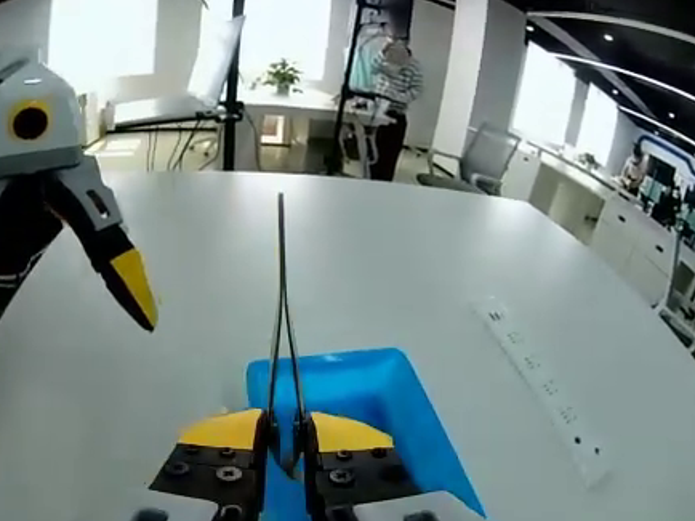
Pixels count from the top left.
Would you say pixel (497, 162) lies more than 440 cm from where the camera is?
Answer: No
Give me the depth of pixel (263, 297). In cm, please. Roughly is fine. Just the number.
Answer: 36
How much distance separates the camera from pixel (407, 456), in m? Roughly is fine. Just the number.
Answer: 0.22
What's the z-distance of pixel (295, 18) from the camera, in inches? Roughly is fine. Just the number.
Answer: 130
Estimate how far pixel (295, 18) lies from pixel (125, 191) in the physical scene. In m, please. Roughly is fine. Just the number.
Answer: 3.94
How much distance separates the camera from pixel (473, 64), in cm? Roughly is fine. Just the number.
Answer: 343
